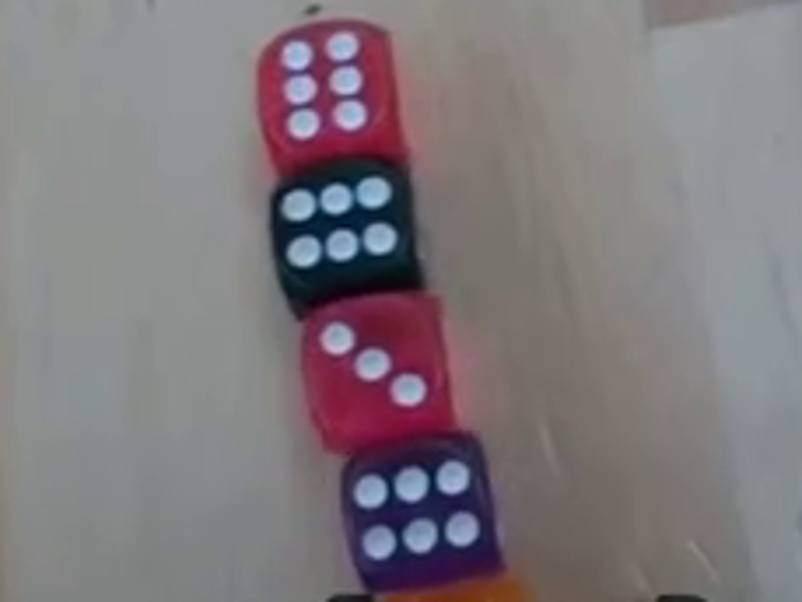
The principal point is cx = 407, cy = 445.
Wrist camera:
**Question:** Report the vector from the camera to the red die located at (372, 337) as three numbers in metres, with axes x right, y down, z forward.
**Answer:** (-0.004, -0.010, 0.107)

